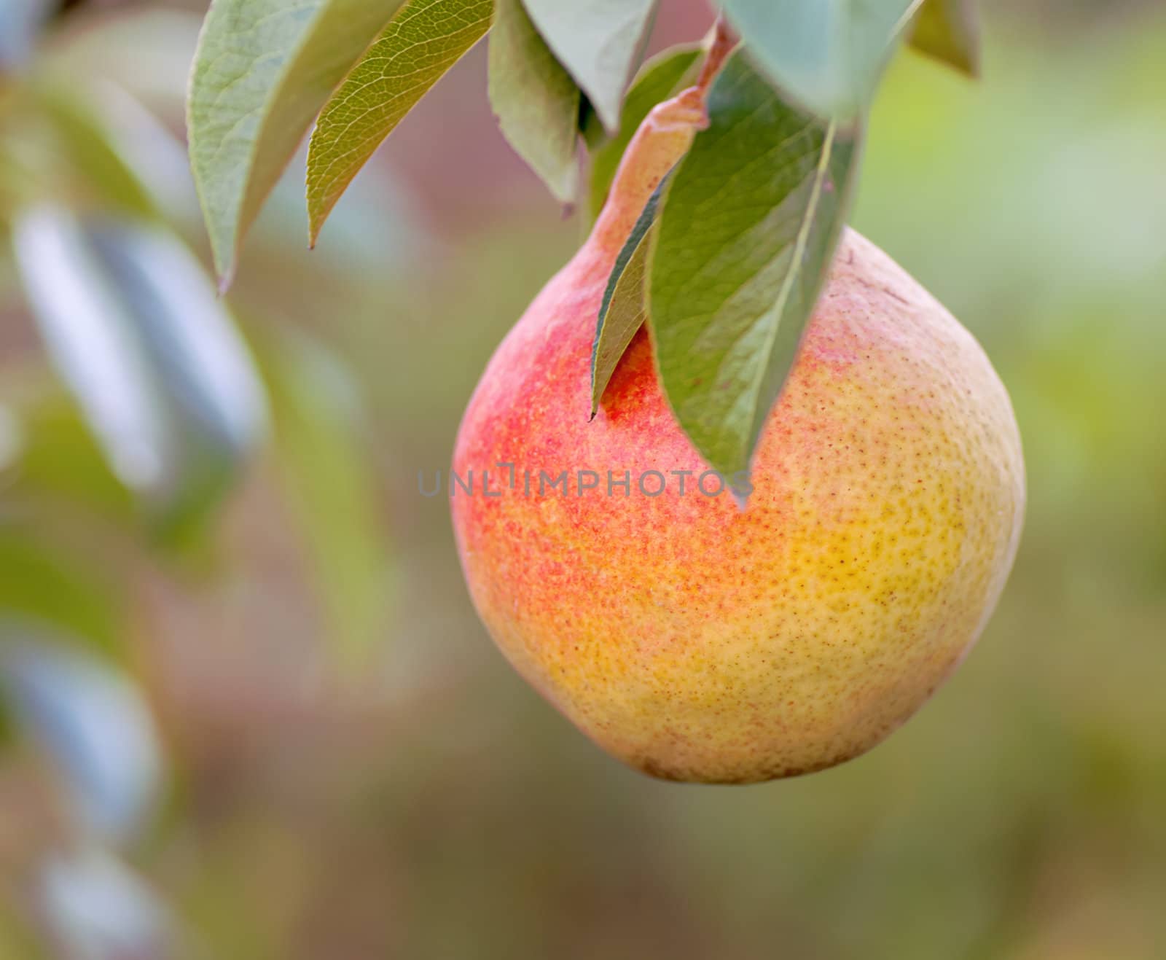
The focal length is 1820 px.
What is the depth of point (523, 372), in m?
0.254
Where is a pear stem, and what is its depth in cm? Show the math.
Position in the image: (658, 151)
Opposite edges: (595, 265), (728, 25)
Size in pixels = sqrt((728 - 595)**2 + (265 - 25)**2) = 274 px
Actual size ~ 4.0 cm
Depth = focal length * actual size / size in pixels = 1820 * 4.0 / 274 = 26.6 cm
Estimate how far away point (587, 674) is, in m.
0.250
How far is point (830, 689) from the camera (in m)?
0.245
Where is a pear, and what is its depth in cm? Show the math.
Position in the image: (711, 567)
Opposite edges: (455, 511), (1019, 525)
Size in pixels = sqrt((1019 - 455)**2 + (525 - 511)**2) = 564 px
Actual size ~ 7.6 cm
Depth = focal length * actual size / size in pixels = 1820 * 7.6 / 564 = 24.5 cm
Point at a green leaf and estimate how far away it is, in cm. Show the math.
Position in the image: (743, 258)
Opposite edges: (708, 461), (771, 87)
Size in pixels = sqrt((771 - 708)**2 + (461 - 87)**2) = 379 px
Actual size ~ 4.3 cm
Depth = focal length * actual size / size in pixels = 1820 * 4.3 / 379 = 20.6 cm
